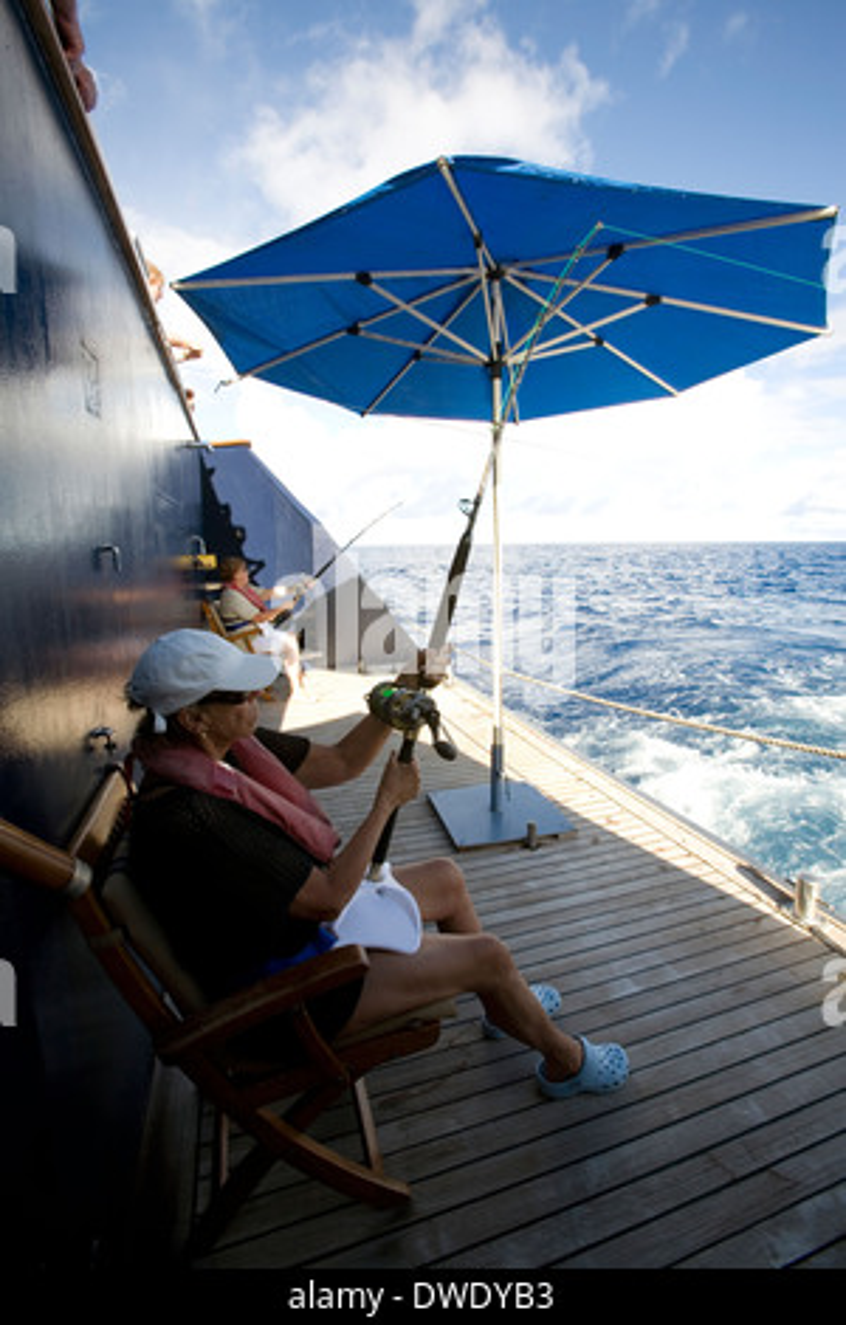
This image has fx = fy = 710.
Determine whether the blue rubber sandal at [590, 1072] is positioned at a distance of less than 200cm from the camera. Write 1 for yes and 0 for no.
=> 1
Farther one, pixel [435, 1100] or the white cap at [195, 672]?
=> That would be pixel [435, 1100].
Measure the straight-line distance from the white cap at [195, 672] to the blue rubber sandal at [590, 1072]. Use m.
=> Approximately 1.114m.
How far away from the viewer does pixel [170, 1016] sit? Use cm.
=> I'd say 106.7cm.
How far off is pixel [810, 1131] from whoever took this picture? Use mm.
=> 1369mm or so.
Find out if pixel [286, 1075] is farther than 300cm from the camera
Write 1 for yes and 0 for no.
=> 0
